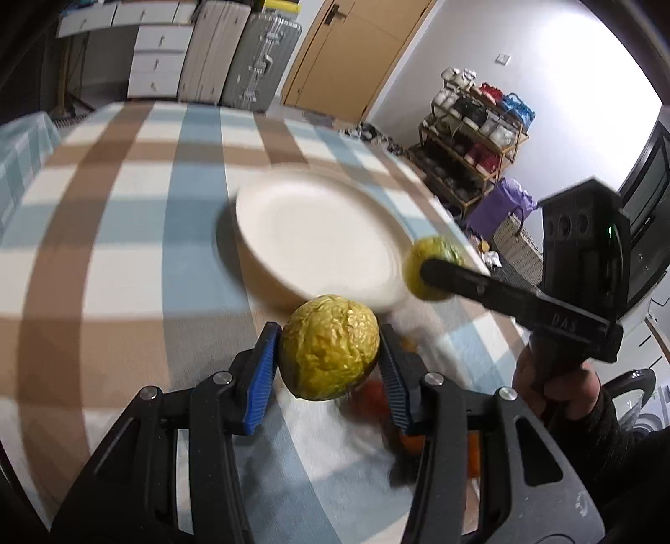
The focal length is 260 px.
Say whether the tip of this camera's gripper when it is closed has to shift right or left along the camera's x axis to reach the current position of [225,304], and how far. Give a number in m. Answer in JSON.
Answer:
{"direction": "left", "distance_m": 0.073}

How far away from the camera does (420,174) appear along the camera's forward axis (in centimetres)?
155.4

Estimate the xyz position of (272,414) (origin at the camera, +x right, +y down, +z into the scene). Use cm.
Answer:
(-3.5, 9.3, 13.6)

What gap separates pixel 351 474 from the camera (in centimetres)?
12.5

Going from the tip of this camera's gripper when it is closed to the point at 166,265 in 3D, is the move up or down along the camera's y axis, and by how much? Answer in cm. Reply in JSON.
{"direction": "up", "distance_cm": 3.2}

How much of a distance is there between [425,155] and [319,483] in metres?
1.887

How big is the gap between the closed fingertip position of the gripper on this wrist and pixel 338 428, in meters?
0.078

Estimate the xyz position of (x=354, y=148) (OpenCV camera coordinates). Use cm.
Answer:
(5.4, -23.6, 49.7)

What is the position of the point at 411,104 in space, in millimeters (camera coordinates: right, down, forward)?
(753, -1437, 1947)

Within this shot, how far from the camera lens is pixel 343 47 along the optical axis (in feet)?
5.406

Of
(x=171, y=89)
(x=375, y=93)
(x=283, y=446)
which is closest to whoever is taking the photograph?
(x=283, y=446)

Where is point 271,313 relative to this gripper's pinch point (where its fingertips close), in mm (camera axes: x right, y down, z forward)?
(-42, 3, 53)

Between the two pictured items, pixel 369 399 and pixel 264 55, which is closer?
pixel 369 399

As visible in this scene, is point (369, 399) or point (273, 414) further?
point (369, 399)

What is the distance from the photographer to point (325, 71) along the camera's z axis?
1808 millimetres

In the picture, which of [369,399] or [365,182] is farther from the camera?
[365,182]

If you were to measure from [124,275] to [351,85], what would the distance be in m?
2.532

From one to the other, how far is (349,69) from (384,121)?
0.643 metres

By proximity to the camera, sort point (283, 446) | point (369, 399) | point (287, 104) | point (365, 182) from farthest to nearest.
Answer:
point (287, 104) > point (365, 182) > point (369, 399) > point (283, 446)

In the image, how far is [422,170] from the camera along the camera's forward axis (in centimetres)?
162.3

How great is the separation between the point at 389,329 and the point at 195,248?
0.160 m

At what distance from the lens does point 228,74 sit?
1.183m

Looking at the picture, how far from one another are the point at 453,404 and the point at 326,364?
0.164 feet

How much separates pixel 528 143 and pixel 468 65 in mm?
856

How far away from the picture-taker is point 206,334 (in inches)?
5.95

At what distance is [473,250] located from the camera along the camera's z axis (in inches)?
17.22

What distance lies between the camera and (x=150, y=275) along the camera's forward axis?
0.155m
